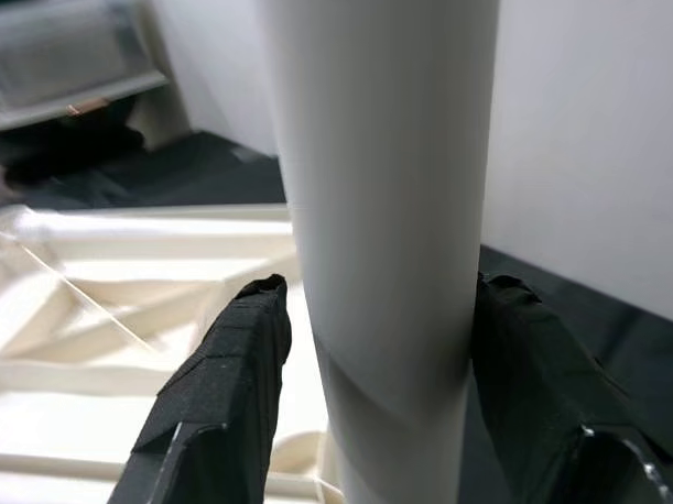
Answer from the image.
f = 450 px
1. How far is the leg @ (381, 155) from where the picture was taken? Reply in plain English.
It's roughly 0.063 metres from the lens.
2. depth check: the spot at pixel (1, 417) vs the spot at pixel (88, 34), which is farther
Reply in plain English.
The farther one is the spot at pixel (88, 34).
3. Between the spot at pixel (105, 267) and the spot at pixel (412, 140), which is further from where the shot was taken? Reply in plain English.
The spot at pixel (105, 267) is further away.
4. Does the spot at pixel (335, 333) sit beyond the 0.05 metres mark from the camera? True or false?
true
5. Work out how far the spot at pixel (281, 347) is from the camera's viewpoint. Reply in plain English.
The camera is 0.087 metres from the spot at pixel (281, 347).
6. Calculate the distance from the leg @ (381, 155) to the spot at pixel (1, 417). Reply in plain English.
~0.372 metres
